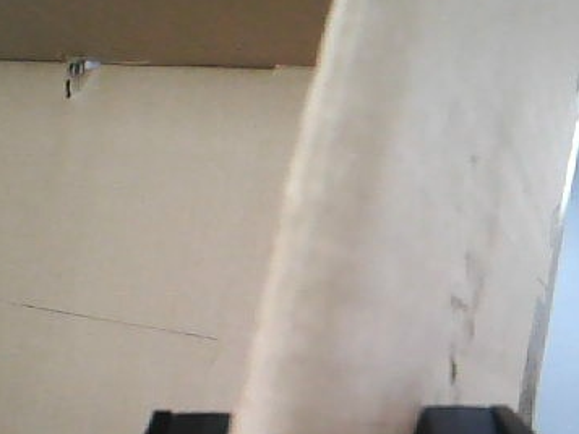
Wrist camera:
Operator: How much distance separates the camera from the point at (289, 76)? Tell me briefly.
Robot: The depth is 37.5 cm.
Operator: Estimate the true distance between the point at (302, 161) and the point at (86, 185). Tell me briefly.
Robot: ~32.7 cm
Operator: Estimate the distance between the camera and the point at (86, 185). Tell me briefly.
Robot: About 40.4 cm from the camera.
Operator: which of the point at (302, 161) and the point at (206, 187) does the camera see from farther away
Tell me briefly.
Robot: The point at (206, 187), I'd say.
Operator: Range to the point at (411, 109)? Tell me briefly.
Robot: Its depth is about 10.8 cm.
